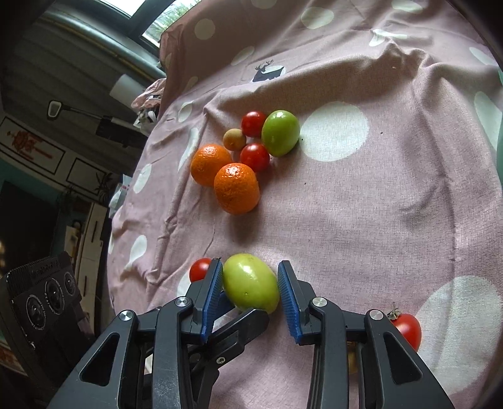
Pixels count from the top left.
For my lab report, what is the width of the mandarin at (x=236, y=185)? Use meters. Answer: 0.035 meters
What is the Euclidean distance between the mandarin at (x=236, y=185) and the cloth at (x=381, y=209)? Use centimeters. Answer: 10.7 centimeters
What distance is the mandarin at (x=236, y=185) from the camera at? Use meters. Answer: 0.148 meters
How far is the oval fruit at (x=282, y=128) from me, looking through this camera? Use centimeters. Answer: 15.4 centimeters
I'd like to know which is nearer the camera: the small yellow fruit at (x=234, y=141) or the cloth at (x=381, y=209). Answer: the cloth
